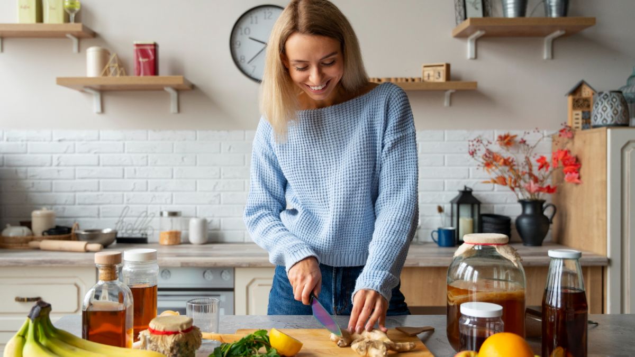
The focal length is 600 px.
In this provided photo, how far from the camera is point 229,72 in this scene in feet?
11.6

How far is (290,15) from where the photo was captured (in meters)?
1.63

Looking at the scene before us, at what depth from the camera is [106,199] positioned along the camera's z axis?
353 cm

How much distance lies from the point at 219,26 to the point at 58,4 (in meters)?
0.89

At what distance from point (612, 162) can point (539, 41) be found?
0.97 m

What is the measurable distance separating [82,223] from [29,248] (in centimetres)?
40

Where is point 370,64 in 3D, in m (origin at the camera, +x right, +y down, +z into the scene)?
(0.31, -0.67, 3.53)

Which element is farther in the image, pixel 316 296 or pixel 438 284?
pixel 438 284

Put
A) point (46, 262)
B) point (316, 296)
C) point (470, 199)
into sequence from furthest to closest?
point (470, 199)
point (46, 262)
point (316, 296)

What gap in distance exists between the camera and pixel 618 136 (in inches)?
114

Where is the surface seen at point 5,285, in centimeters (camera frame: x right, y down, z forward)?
(-150, 52, 291)

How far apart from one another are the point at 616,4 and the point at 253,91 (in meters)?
2.18

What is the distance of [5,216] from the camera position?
138 inches

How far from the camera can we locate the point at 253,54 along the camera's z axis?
3.51 meters

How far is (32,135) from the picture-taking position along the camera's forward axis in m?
3.50

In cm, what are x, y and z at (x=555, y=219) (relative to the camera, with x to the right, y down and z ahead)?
(138, 24, 351)

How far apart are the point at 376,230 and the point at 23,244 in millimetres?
2331

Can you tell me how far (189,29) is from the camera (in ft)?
11.5

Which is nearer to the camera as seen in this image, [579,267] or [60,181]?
[579,267]

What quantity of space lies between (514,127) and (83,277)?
2.49 meters

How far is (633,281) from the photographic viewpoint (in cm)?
293

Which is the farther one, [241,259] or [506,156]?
[506,156]

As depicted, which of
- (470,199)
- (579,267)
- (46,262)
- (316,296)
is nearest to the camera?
(579,267)
